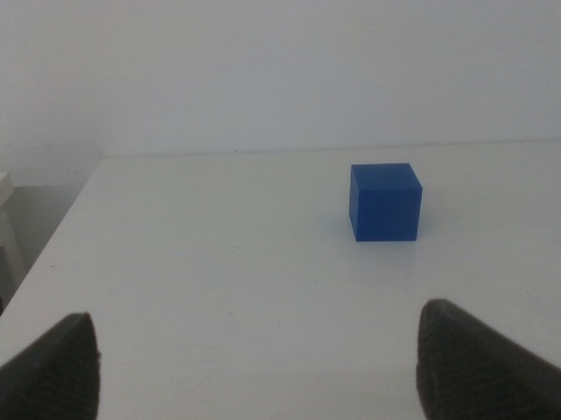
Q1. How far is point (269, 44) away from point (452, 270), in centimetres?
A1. 31.5

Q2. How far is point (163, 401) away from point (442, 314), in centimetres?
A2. 25.0

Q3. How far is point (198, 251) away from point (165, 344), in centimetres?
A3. 11.8

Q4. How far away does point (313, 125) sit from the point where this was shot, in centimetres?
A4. 63.3

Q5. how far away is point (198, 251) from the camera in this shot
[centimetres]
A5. 46.2

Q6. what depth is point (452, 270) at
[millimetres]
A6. 428

